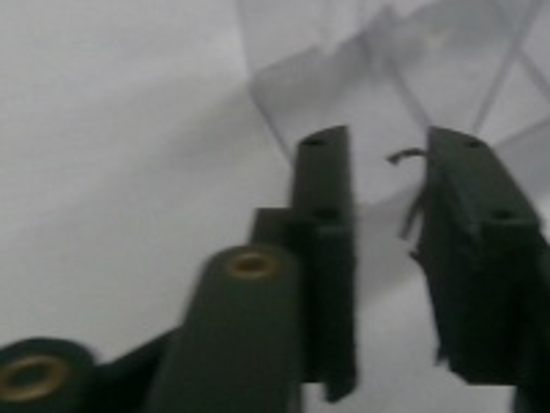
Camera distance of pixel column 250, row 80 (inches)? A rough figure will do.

7 inches

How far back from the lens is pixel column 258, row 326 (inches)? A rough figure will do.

3 inches

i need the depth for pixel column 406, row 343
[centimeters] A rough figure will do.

15 centimeters

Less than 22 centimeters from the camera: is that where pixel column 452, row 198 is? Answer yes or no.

yes

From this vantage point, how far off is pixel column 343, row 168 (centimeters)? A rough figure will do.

10 centimeters

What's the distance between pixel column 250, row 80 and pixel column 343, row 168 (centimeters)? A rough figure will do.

9 centimeters

